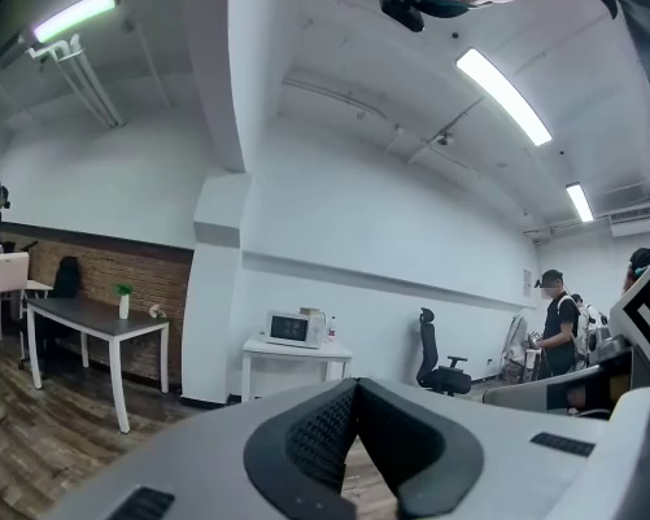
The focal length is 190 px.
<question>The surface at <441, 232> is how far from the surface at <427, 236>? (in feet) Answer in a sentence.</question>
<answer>My estimate is 1.0 feet.</answer>
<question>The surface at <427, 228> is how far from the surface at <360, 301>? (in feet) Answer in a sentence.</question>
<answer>My estimate is 4.4 feet.</answer>
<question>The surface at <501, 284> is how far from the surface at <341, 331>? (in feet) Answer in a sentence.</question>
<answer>My estimate is 10.1 feet.</answer>
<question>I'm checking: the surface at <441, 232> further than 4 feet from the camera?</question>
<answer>yes</answer>
